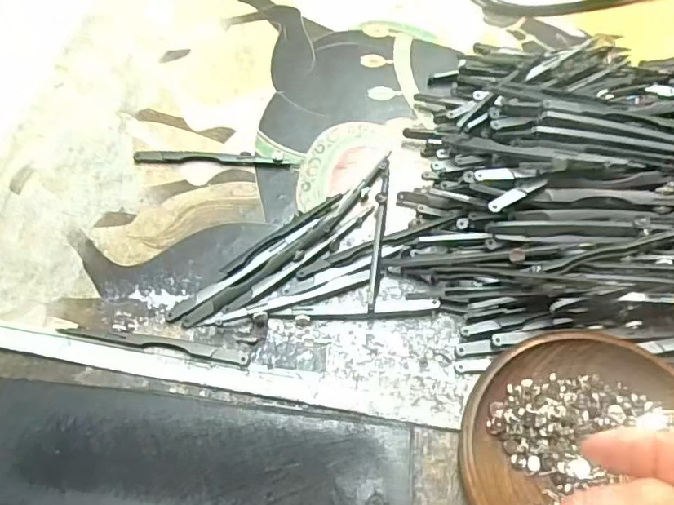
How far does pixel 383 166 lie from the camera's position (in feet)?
1.17

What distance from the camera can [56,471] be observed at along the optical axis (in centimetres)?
25.6

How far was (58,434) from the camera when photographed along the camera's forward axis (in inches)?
10.44

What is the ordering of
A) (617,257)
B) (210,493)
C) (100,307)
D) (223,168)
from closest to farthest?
(210,493), (617,257), (100,307), (223,168)

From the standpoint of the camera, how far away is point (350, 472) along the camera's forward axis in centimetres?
25.6

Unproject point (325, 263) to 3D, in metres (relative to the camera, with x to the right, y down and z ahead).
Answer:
(-0.007, 0.006, 0.322)

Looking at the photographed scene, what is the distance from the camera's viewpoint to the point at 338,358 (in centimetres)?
29.5

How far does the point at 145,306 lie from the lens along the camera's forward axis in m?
0.31

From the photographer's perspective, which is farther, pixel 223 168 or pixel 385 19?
pixel 385 19

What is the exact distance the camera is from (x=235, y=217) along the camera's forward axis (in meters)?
0.34

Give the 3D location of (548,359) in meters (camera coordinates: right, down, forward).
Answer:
(0.105, 0.053, 0.278)

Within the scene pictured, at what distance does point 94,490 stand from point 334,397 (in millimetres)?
120

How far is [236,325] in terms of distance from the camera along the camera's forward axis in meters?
0.31

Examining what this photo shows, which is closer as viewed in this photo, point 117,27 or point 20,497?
point 20,497

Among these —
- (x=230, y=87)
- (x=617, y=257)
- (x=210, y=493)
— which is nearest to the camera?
(x=210, y=493)

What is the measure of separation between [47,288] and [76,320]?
0.03 metres

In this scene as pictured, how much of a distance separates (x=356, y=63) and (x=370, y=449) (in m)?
0.27

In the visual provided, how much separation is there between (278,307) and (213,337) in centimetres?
3.9

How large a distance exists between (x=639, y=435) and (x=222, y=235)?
23.6cm

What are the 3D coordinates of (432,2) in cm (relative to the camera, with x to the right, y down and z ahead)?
(7.2, -19.0, 43.4)

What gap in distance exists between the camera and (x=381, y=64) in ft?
1.33

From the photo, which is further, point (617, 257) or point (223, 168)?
point (223, 168)

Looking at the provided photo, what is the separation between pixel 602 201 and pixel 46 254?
12.33 inches
